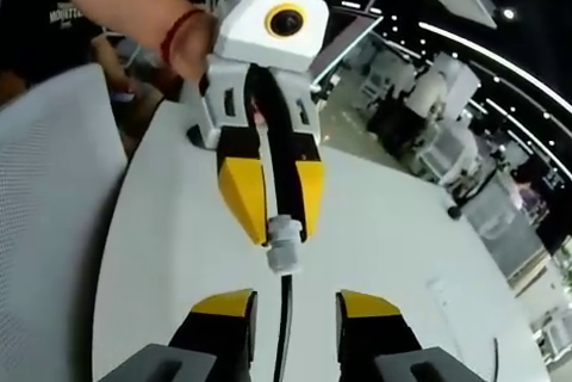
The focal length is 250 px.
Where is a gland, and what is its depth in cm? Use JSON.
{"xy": [283, 238], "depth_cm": 12.9}
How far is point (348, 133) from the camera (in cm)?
337.1
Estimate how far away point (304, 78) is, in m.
0.19
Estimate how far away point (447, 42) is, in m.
3.89
